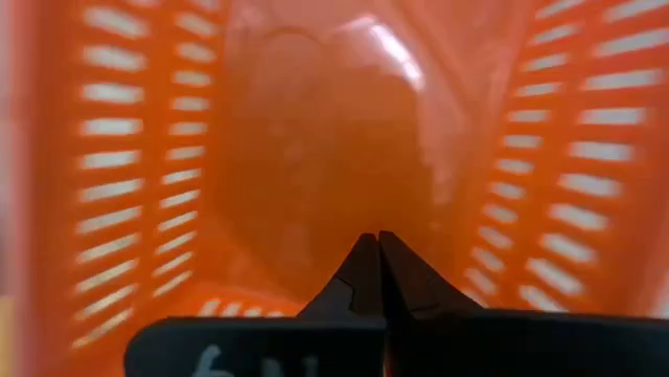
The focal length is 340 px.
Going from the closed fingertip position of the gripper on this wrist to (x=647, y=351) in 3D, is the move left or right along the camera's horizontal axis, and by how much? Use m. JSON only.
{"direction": "right", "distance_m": 0.022}

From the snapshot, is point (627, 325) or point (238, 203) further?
point (238, 203)

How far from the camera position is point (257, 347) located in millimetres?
35

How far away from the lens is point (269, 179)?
160 mm

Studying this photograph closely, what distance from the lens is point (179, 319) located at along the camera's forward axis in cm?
3.5

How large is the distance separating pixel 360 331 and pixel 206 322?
1.6 centimetres

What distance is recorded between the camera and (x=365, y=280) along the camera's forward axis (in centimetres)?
7.3

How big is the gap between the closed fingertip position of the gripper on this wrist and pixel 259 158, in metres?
0.076

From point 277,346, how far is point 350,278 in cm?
3.9

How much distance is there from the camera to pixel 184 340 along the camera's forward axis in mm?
35

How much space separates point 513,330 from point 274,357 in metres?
0.026

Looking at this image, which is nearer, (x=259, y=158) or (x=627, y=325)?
(x=627, y=325)

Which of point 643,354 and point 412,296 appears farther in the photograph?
point 412,296

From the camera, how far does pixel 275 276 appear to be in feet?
0.549

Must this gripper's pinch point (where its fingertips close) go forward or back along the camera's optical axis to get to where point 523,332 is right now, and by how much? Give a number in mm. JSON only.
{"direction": "back", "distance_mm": 74}

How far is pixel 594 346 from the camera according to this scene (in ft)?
0.116

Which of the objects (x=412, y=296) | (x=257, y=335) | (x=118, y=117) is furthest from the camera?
(x=118, y=117)

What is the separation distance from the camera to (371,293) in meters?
0.067

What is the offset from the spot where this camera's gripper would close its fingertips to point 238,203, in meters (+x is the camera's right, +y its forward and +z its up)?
(-0.059, 0.054, 0.012)

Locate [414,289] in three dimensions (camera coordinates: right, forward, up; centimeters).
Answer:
(1.5, 6.9, -2.0)

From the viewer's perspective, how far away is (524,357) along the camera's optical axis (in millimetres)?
36

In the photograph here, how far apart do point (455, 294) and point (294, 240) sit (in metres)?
0.108

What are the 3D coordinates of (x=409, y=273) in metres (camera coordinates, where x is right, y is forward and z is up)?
(0.016, 0.076, -0.019)

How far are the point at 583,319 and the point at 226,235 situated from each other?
0.153m

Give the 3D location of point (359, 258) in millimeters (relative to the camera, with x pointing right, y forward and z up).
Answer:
(5, 85, -17)

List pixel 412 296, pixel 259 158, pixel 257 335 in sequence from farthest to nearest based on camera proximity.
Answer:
pixel 259 158
pixel 412 296
pixel 257 335
